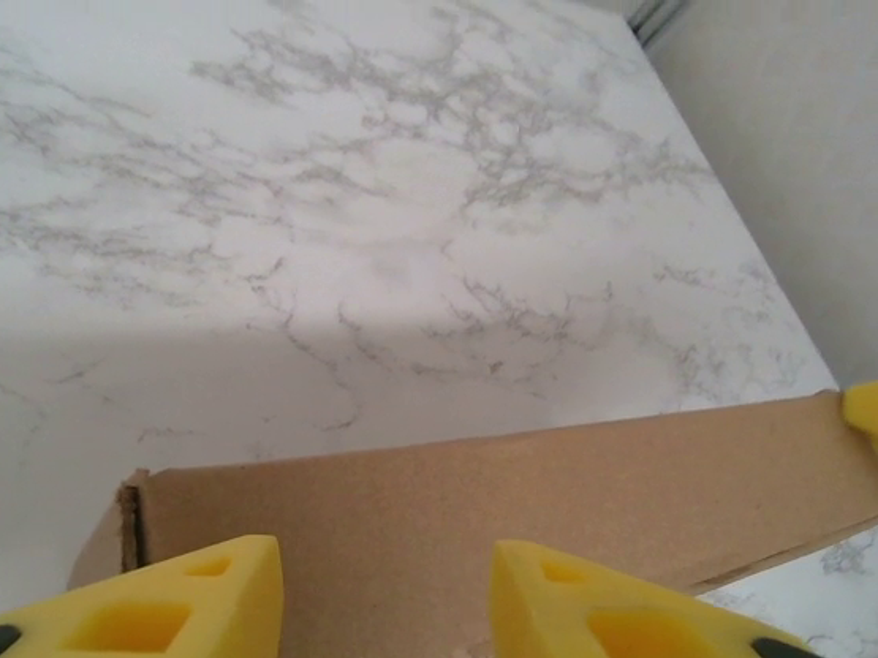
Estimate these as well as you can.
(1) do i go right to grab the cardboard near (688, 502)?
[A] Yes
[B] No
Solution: A
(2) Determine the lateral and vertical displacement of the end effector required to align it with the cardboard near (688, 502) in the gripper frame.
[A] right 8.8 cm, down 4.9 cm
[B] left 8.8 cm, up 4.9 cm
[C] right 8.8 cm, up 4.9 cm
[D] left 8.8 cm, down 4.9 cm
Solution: A
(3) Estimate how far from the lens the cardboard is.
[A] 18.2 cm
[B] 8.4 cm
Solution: A
